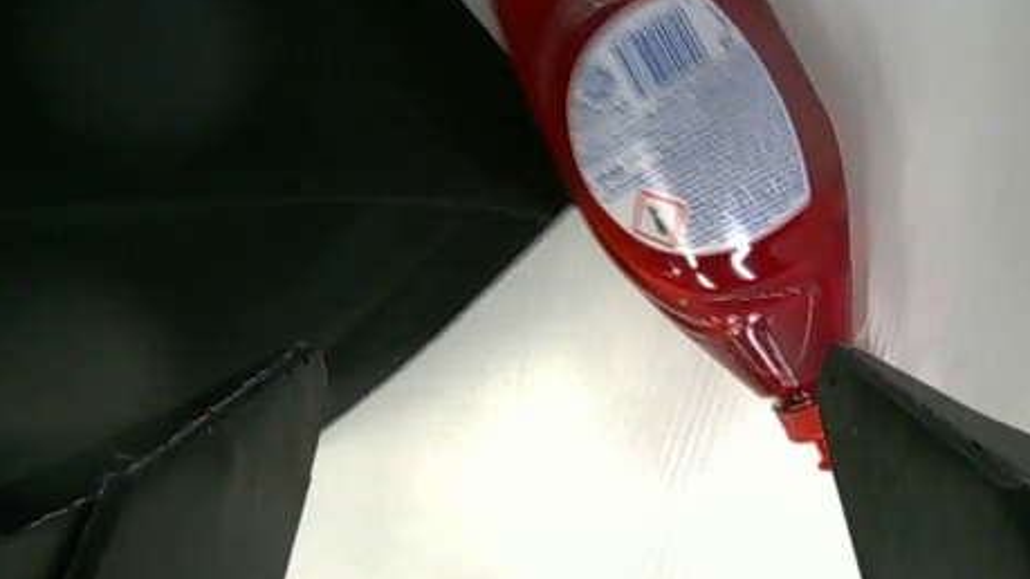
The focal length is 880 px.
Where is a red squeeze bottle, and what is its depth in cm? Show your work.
Position in the image: (676, 108)
Endpoints: (604, 246), (829, 120)
Size in pixels = sqrt((829 - 604)^2 + (246 - 120)^2) = 258 px
Actual size ≈ 8.2 cm
Depth = focal length * actual size / size in pixels = 880 * 8.2 / 258 = 28.0 cm
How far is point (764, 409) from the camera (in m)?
0.32
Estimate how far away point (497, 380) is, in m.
0.36
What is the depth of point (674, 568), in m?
0.35
